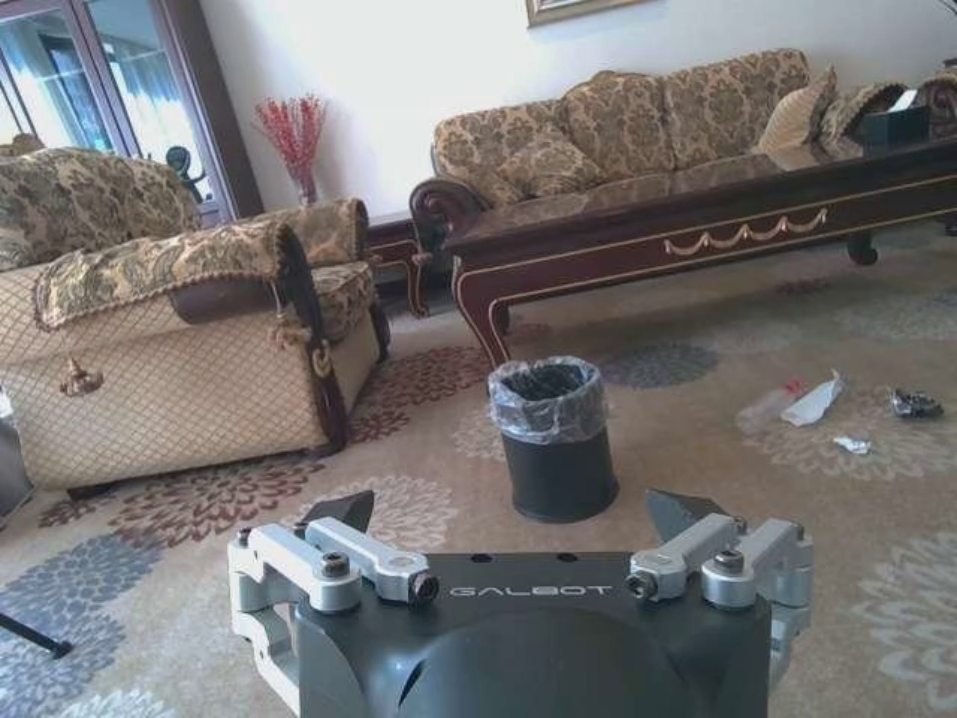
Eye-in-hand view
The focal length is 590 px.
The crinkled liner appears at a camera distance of 43.4 inches.
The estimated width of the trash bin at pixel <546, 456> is 7.9 inches.
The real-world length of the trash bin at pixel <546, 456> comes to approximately 13.6 inches.
